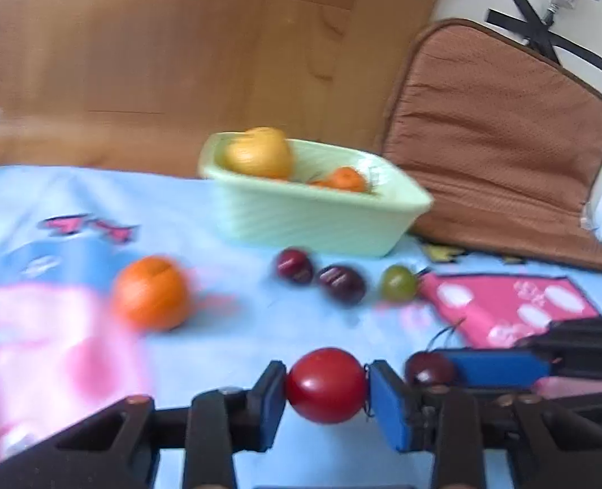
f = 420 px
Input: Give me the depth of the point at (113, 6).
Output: 0.351 m
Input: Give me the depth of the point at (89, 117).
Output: 0.413 m
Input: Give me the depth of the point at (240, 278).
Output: 0.266 m
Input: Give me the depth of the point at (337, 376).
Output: 0.140 m
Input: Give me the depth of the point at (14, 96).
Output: 0.378 m
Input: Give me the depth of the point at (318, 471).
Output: 0.153 m
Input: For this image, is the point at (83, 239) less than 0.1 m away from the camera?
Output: nope
